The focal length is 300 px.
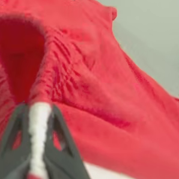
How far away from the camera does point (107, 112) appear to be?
202 millimetres

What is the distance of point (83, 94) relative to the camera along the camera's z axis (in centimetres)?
18.3

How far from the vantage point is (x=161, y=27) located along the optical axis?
0.98m

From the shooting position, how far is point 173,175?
9.10 inches

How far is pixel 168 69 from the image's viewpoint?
54.7 centimetres

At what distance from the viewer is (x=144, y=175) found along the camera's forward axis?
0.670 ft
